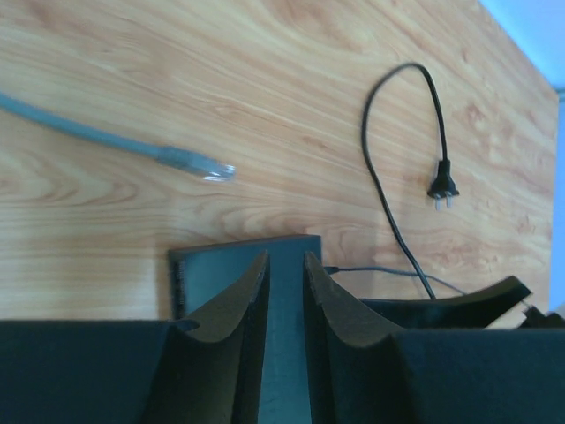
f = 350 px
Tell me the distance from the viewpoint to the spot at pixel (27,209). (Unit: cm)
Somewhere near 15.7 centimetres.
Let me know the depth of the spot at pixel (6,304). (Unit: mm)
I'd estimate 152 millimetres.
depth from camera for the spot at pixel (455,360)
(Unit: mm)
Around 32 millimetres.
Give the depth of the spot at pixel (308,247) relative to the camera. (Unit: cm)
Around 23.3 centimetres.
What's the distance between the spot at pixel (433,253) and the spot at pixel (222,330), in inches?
The distance is about 14.1 inches.
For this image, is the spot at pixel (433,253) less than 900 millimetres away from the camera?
yes
